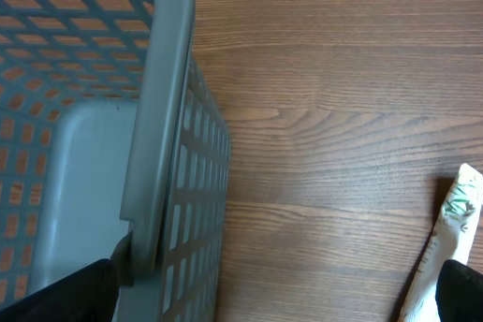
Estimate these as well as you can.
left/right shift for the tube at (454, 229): right 7.7 inches
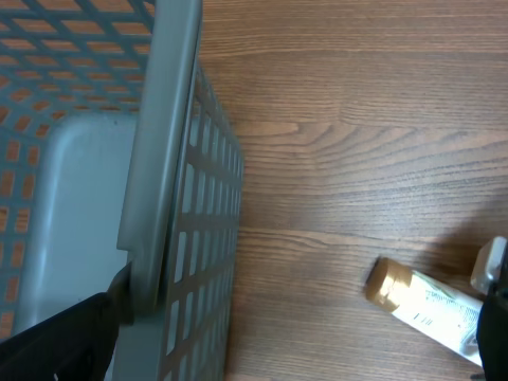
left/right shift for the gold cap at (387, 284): right 3.5 inches
